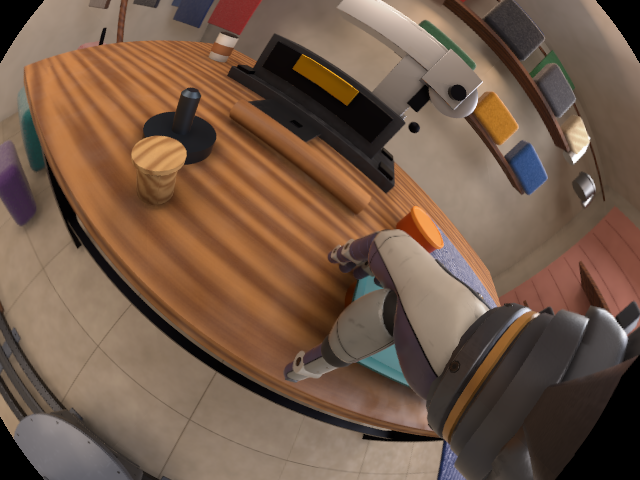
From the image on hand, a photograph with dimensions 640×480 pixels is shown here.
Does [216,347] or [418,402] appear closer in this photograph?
[216,347]

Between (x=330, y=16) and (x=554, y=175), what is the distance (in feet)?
10.231

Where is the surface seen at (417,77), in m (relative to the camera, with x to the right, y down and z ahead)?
(0.274, -0.457, 0.458)

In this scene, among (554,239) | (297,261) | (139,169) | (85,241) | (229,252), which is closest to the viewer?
(139,169)

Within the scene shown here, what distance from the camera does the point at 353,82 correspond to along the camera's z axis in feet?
1.470

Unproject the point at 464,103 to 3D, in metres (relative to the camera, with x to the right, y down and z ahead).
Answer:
(0.385, -0.363, 0.418)

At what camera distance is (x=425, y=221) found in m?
0.460

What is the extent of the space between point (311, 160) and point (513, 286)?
3.331 meters

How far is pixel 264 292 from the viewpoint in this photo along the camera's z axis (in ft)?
0.685

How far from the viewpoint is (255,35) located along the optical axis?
66.02 inches

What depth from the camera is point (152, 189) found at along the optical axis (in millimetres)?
161

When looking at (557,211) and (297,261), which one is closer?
(297,261)

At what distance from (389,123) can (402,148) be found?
1890 millimetres

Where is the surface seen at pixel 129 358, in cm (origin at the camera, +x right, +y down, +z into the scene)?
(-71.7, 44.6, 52.1)

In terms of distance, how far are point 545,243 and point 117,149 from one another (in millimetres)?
3866

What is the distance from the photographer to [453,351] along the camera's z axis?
0.184 ft

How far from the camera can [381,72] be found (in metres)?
1.682

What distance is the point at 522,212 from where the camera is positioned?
1.929 m

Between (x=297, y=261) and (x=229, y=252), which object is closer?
(x=229, y=252)

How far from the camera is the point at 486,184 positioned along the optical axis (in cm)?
196.0

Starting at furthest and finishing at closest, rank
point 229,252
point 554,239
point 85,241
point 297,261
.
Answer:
point 554,239
point 85,241
point 297,261
point 229,252

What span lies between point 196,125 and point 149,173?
16.3 cm

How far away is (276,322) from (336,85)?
532 millimetres
